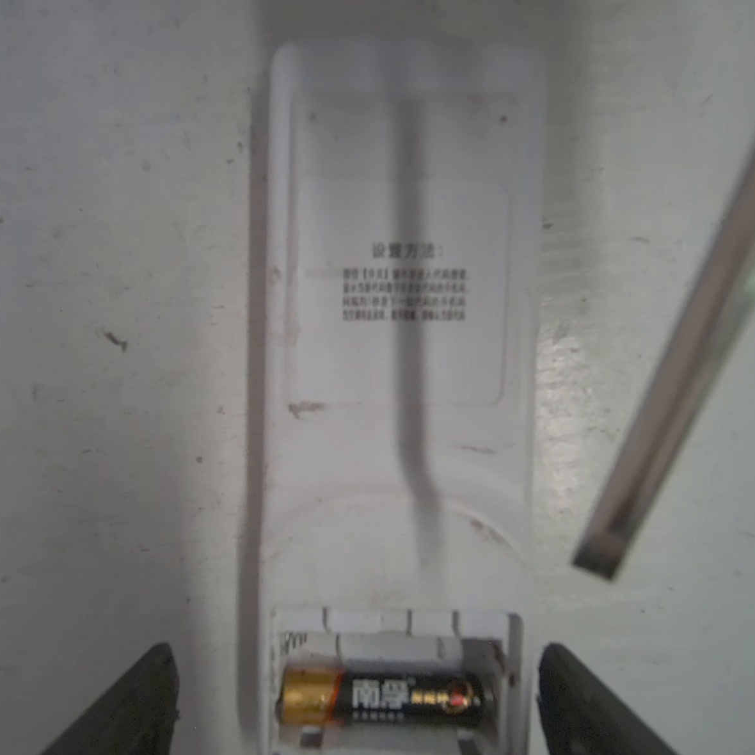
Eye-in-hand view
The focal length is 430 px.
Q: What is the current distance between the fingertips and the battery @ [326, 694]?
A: That's about 0.8 cm.
